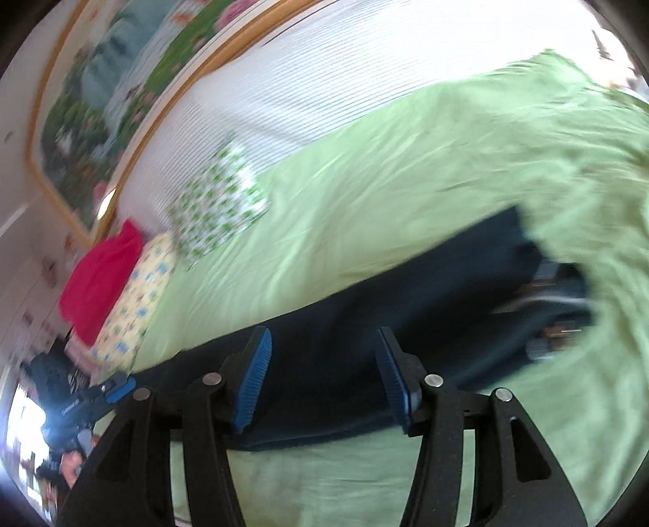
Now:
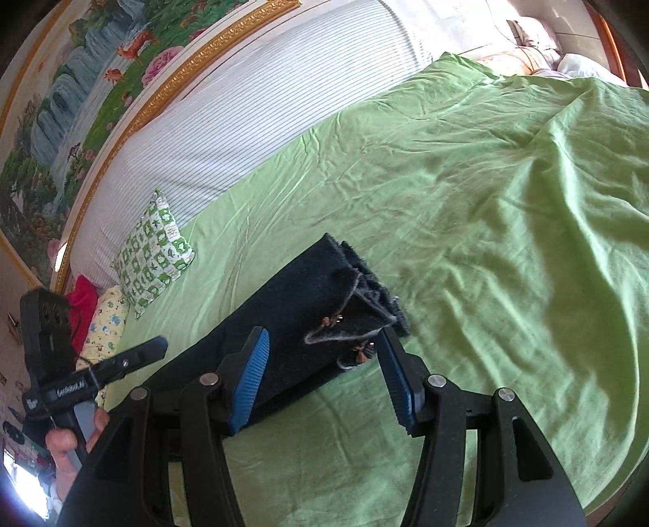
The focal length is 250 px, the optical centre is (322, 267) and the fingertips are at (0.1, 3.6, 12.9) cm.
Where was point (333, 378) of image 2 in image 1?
[518, 373]
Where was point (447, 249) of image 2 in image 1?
[610, 246]
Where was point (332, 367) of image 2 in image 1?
[518, 357]
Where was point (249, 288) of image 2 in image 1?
[360, 249]
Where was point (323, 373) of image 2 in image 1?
[507, 364]
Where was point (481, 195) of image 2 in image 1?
[628, 201]
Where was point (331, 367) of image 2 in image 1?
[517, 357]
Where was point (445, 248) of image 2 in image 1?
[609, 245]
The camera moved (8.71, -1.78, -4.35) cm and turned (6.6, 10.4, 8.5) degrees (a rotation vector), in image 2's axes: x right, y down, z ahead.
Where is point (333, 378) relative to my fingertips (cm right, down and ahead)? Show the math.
Same point in image 1: (518, 373)
Lens distortion: too large to triangulate
Depth by eye ≈ 14.7 cm
Right of the camera ≈ 0.7 cm
Down from the camera ≈ 7.1 cm
From the fingertips = (right, down, depth) − fingertips = (0.7, 7.1, 14.7) − (0.1, 3.6, 12.9) = (0.6, 3.5, 1.8) cm
If I closed now, would that point be between the fingertips? no
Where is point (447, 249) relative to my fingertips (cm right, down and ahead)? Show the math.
Same point in image 1: (610, 246)
Lens distortion: too large to triangulate
Depth by eye ≈ 15.3 cm
Right of the camera ≈ 8.4 cm
Down from the camera ≈ -1.2 cm
From the fingertips = (right, down, depth) − fingertips = (8.4, -1.2, 15.3) − (0.1, 3.6, 12.9) = (8.3, -4.8, 2.4) cm
If I closed now, would that point be between the fingertips? no
